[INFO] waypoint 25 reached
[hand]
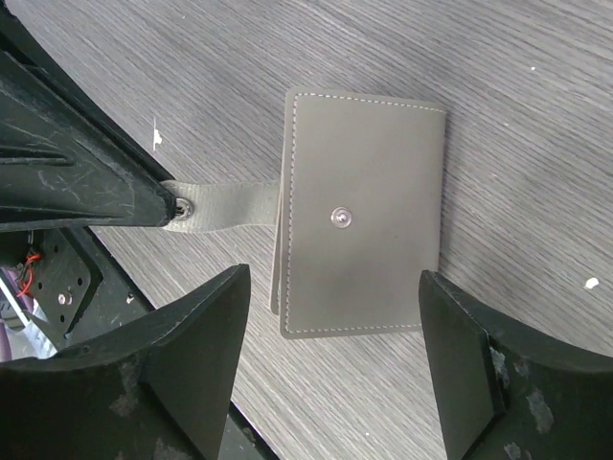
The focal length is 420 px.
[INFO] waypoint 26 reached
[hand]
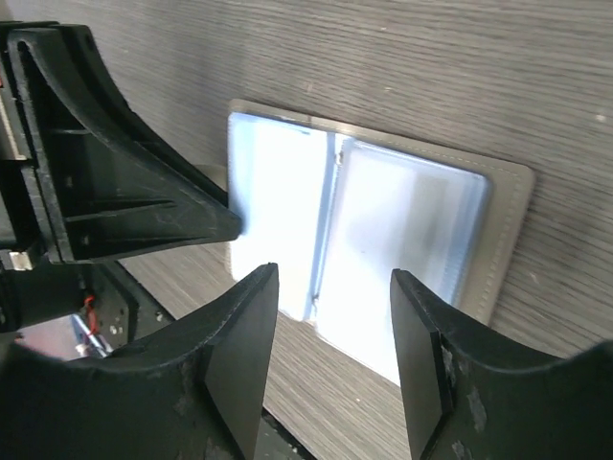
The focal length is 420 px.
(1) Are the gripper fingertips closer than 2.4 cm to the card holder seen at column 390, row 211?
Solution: no
